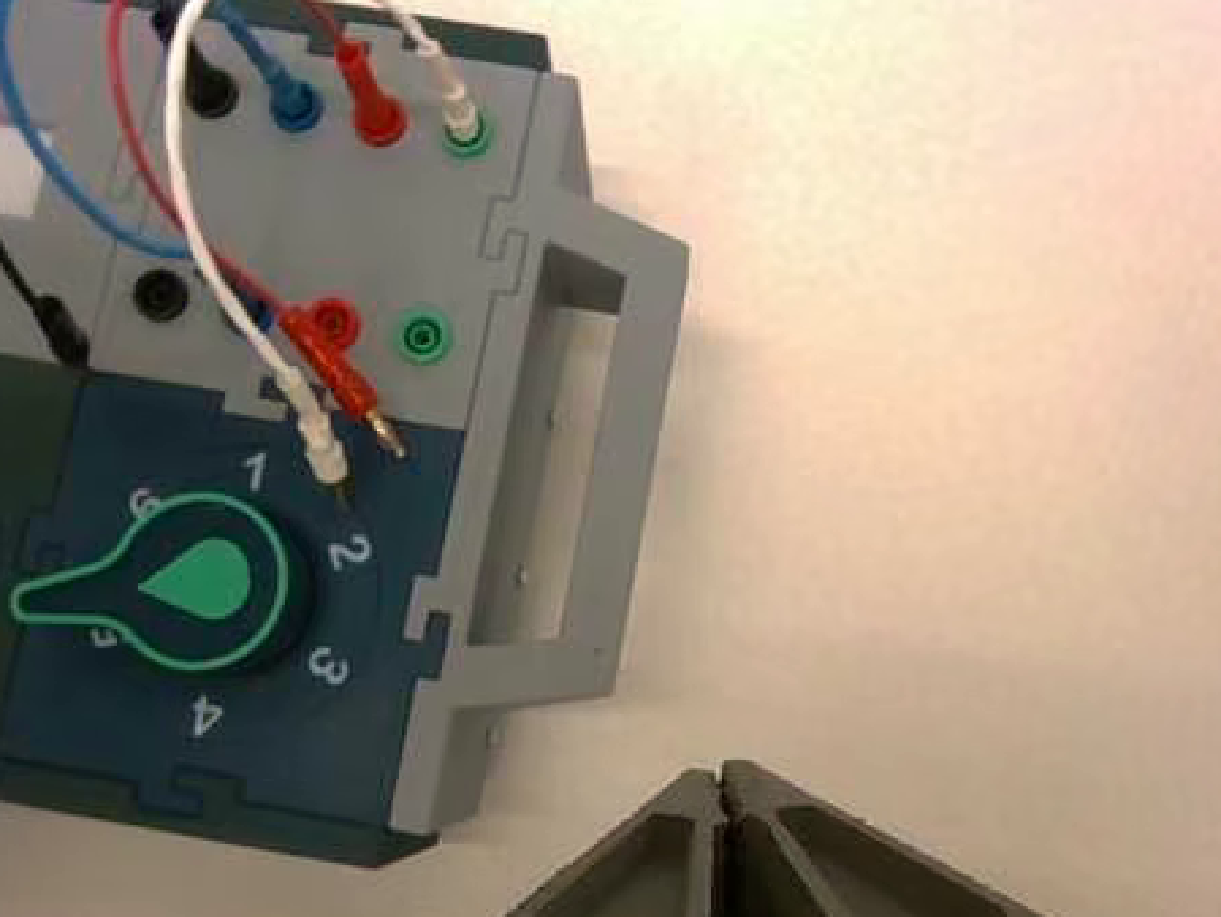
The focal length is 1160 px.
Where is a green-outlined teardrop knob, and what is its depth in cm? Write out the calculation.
Pixel: (191, 592)
Edges: (142, 656), (192, 492)
Apparent size = sqrt((192 - 142)**2 + (656 - 492)**2) = 171 px
Physical size ~ 3.9 cm
Distance = focal length * physical size / apparent size = 1160 * 3.9 / 171 = 26.5 cm
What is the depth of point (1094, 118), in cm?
38.7
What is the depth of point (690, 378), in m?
0.379
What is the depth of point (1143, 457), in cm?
37.2
